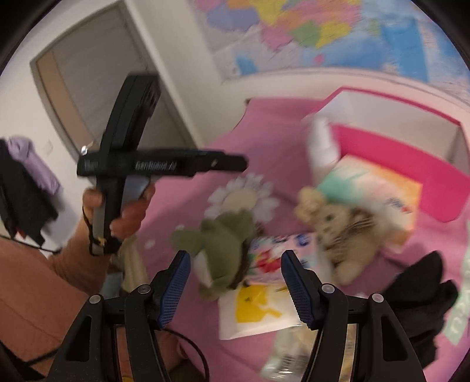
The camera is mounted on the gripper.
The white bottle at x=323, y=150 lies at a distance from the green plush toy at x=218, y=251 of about 0.173 m.
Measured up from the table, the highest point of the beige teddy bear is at 0.048 m.
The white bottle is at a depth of 0.201 m.
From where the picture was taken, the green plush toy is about 0.164 m away.
